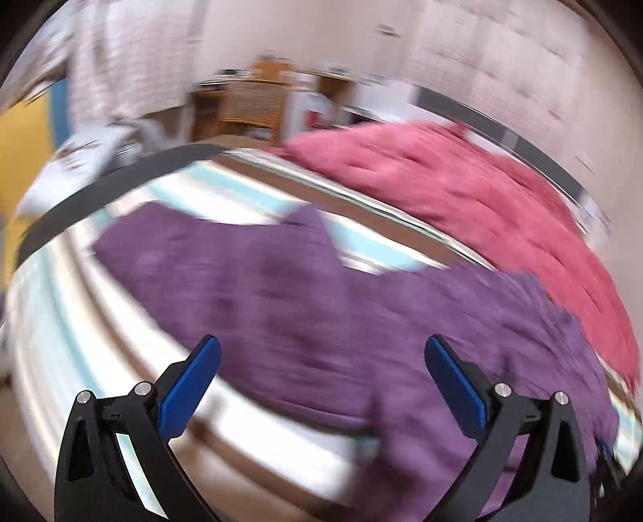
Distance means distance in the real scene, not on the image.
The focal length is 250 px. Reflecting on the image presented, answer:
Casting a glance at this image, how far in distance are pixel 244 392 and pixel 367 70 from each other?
2548mm

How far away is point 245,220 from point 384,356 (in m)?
0.201

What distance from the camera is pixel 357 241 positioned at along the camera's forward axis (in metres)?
0.262

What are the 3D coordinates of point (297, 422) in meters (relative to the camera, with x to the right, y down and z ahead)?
(-0.015, 0.097, 0.133)

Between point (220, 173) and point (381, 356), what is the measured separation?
33.7 centimetres

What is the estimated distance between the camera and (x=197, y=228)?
21.4 centimetres

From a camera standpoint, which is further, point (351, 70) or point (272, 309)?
point (351, 70)

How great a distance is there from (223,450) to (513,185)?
1.349 metres

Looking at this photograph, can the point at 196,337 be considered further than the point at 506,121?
No

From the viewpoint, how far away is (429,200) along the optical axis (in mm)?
425

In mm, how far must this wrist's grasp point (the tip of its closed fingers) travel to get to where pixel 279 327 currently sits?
28

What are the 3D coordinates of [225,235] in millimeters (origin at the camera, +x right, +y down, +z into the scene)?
(-83, -29, 203)

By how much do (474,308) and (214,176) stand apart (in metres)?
0.370

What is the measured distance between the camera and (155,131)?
0.657 metres

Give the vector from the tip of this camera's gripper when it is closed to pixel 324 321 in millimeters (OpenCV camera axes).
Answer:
(2, -3, 14)

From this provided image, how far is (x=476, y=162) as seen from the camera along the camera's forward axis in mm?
816

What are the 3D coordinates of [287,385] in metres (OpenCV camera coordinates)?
(-0.019, 0.067, 0.128)

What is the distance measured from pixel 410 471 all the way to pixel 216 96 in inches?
67.51

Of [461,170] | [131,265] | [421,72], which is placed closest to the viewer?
[131,265]

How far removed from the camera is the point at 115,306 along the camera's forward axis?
15.6 cm

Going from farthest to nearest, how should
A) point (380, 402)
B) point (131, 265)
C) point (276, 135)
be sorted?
1. point (276, 135)
2. point (131, 265)
3. point (380, 402)

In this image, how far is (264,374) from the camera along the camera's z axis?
132 mm

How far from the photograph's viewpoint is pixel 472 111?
140.6 centimetres

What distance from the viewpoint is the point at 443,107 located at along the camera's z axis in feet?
5.017

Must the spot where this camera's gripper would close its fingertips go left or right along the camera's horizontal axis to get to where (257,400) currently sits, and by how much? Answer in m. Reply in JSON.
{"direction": "left", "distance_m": 0.040}

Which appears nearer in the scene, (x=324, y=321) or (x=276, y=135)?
(x=324, y=321)

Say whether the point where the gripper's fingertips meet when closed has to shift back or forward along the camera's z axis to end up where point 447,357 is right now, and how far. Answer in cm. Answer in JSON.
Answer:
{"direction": "back", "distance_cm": 4.6}
